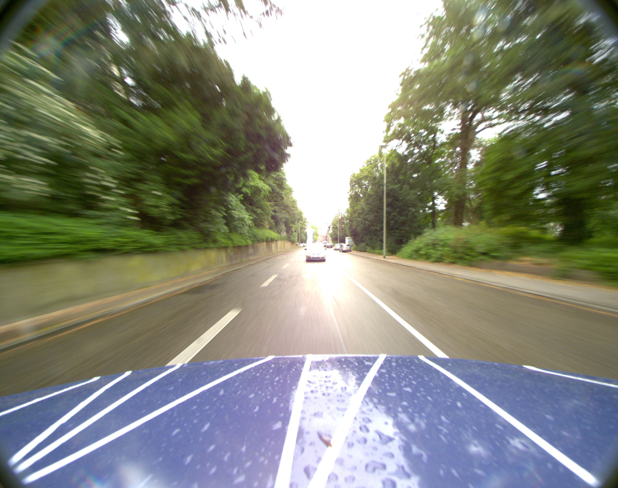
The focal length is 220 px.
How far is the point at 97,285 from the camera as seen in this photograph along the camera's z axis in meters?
6.27

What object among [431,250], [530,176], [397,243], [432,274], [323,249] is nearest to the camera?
[530,176]

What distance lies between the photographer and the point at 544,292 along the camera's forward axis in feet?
21.1

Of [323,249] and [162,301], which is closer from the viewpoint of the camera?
[162,301]

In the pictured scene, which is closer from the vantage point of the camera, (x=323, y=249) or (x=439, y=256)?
(x=439, y=256)

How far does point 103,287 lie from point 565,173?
49.5 ft

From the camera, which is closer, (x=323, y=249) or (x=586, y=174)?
(x=586, y=174)

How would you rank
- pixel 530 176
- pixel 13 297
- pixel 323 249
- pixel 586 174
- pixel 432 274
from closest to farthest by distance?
pixel 13 297
pixel 586 174
pixel 530 176
pixel 432 274
pixel 323 249

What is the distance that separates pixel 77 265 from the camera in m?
5.68

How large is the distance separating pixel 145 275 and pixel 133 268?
0.61 m

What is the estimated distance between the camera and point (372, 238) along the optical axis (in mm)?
28396

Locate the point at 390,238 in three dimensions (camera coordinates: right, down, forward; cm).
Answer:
(842, -87, 2261)

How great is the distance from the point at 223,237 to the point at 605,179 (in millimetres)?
16750

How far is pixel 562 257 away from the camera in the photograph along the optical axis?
24.8 ft

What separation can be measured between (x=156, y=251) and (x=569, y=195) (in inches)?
592

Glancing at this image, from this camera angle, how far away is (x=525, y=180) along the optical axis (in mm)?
8016

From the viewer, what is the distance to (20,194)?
181 inches

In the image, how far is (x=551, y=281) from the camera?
24.1 feet

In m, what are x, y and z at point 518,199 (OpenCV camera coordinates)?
(9.05, -2.02, 9.42)

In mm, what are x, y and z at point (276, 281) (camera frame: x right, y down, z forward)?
(-1494, 1576, 9663)

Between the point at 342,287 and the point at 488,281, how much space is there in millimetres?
5663

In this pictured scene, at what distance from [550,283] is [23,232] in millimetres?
14651

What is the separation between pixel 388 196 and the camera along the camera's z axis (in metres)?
21.2
